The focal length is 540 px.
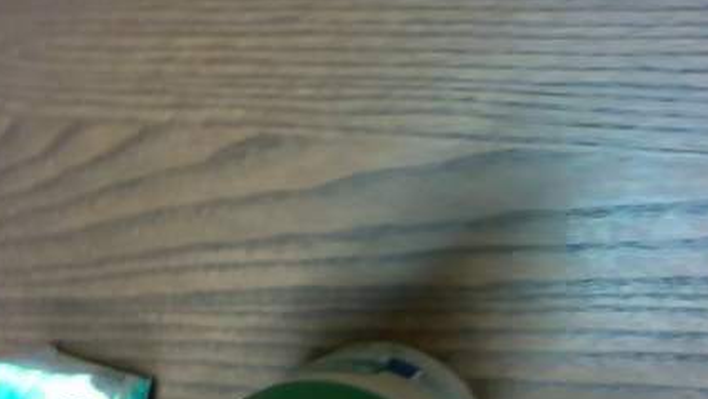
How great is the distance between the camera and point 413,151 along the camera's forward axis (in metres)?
0.175

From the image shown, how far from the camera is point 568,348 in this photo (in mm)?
157

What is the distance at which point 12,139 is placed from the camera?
0.219 m

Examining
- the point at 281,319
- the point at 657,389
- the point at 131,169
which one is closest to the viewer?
the point at 657,389

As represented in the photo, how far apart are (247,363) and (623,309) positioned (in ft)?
0.393

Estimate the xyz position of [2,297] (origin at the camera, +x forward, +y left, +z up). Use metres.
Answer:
(0.213, 0.142, -0.040)

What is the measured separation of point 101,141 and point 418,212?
0.411ft

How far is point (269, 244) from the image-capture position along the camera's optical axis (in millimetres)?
185

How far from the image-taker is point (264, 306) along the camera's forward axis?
0.183 m

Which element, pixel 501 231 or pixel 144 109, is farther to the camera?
pixel 144 109

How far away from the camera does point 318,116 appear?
18.5cm

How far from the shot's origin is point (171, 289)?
7.60 inches

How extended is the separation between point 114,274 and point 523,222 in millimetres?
147

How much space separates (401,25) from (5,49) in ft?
0.542

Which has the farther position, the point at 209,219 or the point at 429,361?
the point at 209,219

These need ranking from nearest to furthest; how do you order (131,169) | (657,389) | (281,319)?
(657,389), (281,319), (131,169)

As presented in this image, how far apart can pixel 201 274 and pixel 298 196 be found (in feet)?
0.149

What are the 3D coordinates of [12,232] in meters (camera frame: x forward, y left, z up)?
(0.215, 0.138, -0.014)

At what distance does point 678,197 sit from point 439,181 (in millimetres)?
68

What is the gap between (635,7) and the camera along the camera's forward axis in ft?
0.534

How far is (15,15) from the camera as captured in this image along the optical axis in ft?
0.738

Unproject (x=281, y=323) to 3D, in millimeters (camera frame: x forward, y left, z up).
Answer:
(181, 25, -42)

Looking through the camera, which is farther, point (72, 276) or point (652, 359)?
point (72, 276)
